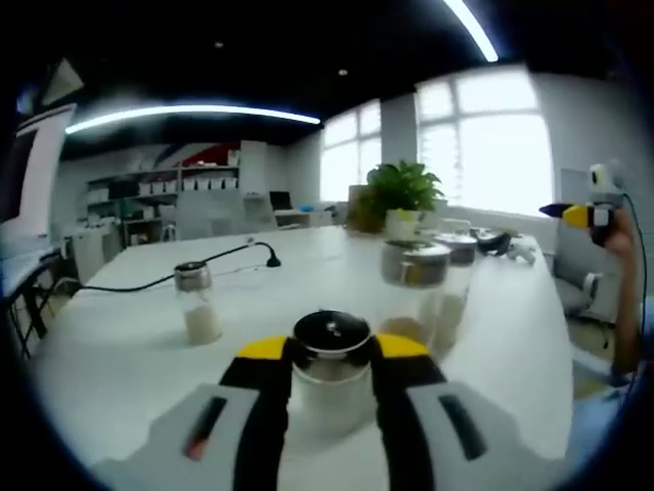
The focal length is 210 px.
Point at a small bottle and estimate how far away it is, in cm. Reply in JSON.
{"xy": [191, 275], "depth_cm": 18.6}
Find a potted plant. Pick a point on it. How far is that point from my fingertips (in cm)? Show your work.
Where the fingertips would meet: at (328, 325), depth ≈ 12.4 cm
Potted plant: at (401, 191), depth ≈ 88.9 cm
Ahead = object depth − fingertip depth = 88.9 − 12.4 = 76.5 cm
Right of the fingertips ≈ 30.4 cm
Down from the fingertips ≈ -27.6 cm
Distance = √(ahead² + right² + down²) = √(76.5² + 30.4² + (-27.6)²) = 86.8 cm
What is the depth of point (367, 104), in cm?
306.5
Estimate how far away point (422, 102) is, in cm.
224.0
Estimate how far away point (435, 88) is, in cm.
201.0
